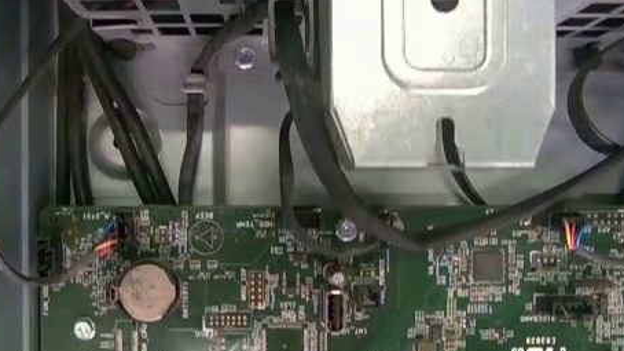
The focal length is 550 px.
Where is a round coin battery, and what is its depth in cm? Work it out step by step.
Position in the image: (147, 293)
Endpoints: (125, 312), (169, 267)
Span in the image = √((169 - 125)² + (312 - 267)²) = 63 px
Actual span ≈ 2.2 cm
Distance = focal length · actual span / span in the image = 550 · 2.2 / 63 = 19.2 cm
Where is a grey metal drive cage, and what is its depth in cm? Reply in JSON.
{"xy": [440, 18], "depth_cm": 11.5}
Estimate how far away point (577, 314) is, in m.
0.192
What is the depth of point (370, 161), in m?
0.115
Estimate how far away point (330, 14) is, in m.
0.116
